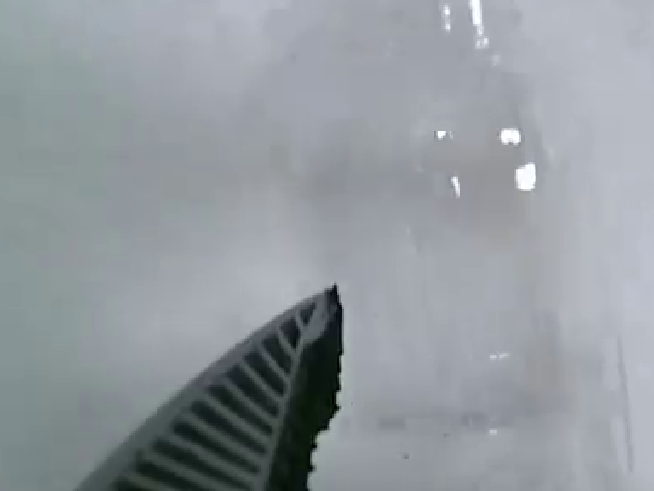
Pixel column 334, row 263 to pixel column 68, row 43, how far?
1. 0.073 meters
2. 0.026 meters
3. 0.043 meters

1.

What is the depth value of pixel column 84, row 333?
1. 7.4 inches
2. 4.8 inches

1.

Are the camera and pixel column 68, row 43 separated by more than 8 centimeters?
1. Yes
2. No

1.

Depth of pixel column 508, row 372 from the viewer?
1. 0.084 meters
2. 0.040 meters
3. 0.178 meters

3.

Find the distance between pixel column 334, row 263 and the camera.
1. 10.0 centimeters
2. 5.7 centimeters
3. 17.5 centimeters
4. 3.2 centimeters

3.

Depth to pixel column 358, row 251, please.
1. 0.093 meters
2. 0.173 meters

2.

